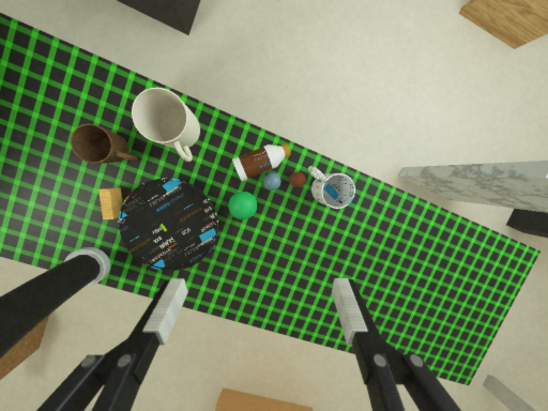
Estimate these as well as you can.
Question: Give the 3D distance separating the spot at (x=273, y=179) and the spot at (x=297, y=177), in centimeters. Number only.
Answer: 5.7

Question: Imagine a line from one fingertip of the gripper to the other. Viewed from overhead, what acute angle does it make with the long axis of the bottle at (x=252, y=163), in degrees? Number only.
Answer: 22

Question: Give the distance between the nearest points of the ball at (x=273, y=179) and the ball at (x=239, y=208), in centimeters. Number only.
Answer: 3.6

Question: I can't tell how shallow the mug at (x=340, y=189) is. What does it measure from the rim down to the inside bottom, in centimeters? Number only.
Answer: 7.2

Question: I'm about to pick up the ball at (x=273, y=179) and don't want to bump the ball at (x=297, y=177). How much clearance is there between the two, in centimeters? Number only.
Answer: 2.2

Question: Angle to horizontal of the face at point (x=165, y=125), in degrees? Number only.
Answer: 0

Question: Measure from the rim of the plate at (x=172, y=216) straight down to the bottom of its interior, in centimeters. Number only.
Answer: 2.7

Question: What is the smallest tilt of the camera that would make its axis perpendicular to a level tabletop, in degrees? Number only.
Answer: 11

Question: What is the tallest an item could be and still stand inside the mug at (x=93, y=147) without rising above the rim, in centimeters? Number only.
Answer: 6.9

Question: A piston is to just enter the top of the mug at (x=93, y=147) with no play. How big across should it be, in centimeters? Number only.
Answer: 6.9

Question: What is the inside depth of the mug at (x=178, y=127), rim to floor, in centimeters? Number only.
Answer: 10.5

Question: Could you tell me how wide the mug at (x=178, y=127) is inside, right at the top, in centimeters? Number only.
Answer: 9.2

